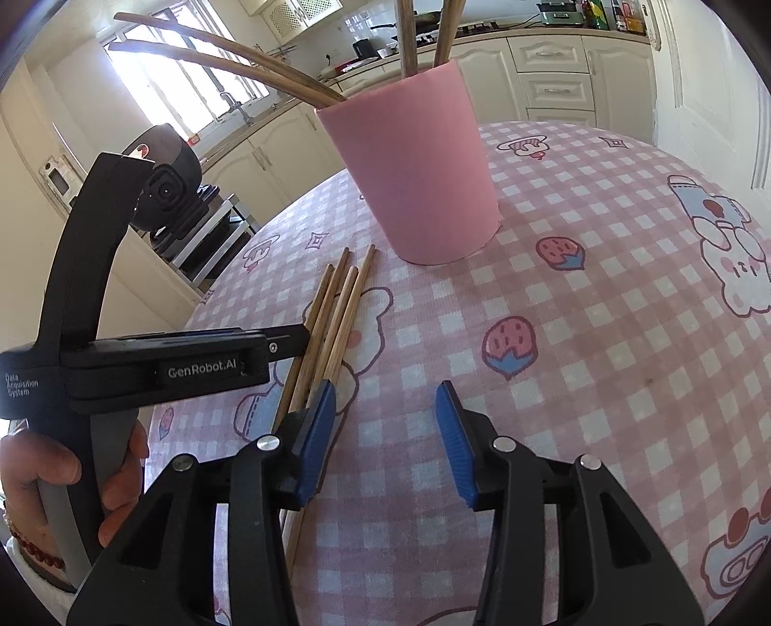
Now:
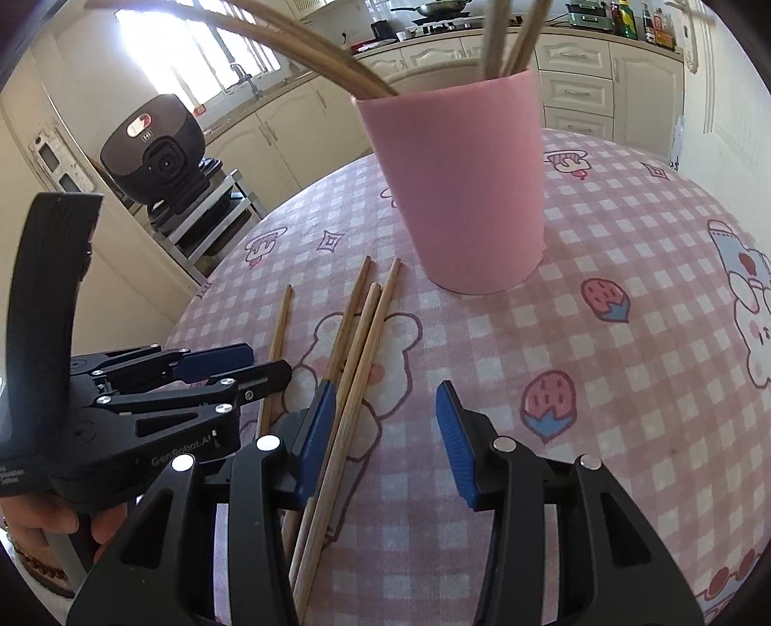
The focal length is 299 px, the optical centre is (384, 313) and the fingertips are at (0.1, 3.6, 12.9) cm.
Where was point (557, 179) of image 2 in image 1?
[517, 162]
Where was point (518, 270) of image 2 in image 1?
[476, 238]
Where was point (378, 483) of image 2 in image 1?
[355, 432]
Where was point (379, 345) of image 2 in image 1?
[356, 315]
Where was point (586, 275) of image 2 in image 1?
[541, 235]
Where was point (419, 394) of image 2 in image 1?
[391, 350]
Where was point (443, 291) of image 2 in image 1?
[411, 265]
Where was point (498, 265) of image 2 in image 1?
[452, 233]
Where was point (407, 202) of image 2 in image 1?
[369, 192]
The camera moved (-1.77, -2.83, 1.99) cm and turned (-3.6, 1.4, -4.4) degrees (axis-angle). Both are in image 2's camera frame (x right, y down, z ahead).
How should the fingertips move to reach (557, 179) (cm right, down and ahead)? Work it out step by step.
Match in image 1: (517, 162)
Lens distortion: too large to triangulate
Estimated depth: about 18.7 cm
Right of the camera: about 13.5 cm
Down from the camera: about -10.5 cm
From the fingertips = (right, down, depth) - fingertips = (13.5, -10.5, 18.7) - (0.1, 3.6, 12.9) = (13.4, -14.1, 5.8) cm
Would the fingertips close on that exact spot? no
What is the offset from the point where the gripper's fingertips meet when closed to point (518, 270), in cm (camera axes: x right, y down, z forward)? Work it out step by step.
Match in image 1: (476, 238)
Lens distortion: small
Without the rotation = (476, 238) rotated by (3.6, -1.4, 4.4) degrees = (476, 225)
Disparity in y = 225 - 270 = -45 px
Pixels from centre = 225 - 313 = -88 px
Depth = (focal length * move down - pixels from centre * move ahead) / disparity = (299 * (-2.83) - (-88) * 1.99) / (-45) = (-846.17 - (-175.12)) / (-45) = -671.05 / (-45) = 14.9 cm
Right of the camera: about 7.3 cm
Down from the camera: about -2.3 cm
From the fingertips = (right, down, depth) - fingertips = (7.3, -2.3, 14.9) - (0.1, 3.6, 12.9) = (7.2, -5.9, 2.0) cm
Would the fingertips close on that exact spot? no
